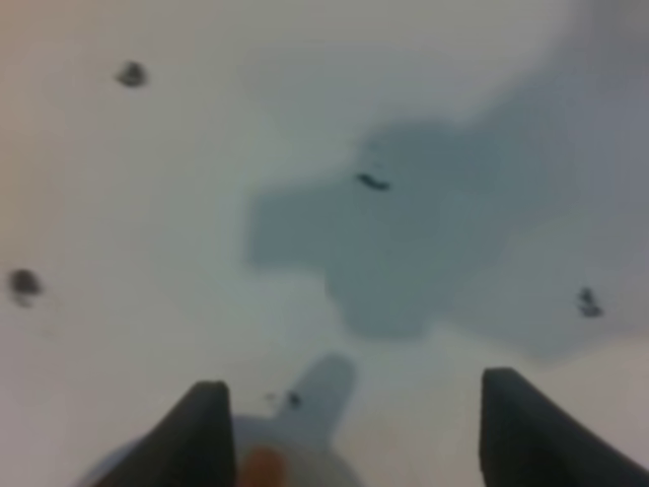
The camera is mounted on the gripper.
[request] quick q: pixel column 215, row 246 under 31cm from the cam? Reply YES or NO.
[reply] YES
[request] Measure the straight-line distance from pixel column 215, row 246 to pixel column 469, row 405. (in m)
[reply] ~0.088m
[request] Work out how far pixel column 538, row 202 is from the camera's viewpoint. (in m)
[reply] Pixel column 538, row 202 sits about 0.175m away.
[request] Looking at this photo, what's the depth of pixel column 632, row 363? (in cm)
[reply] I'd say 17.8cm.
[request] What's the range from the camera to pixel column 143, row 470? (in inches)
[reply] The camera is 3.8in from pixel column 143, row 470.
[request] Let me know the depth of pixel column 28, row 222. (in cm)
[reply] The camera is 18.5cm from pixel column 28, row 222.
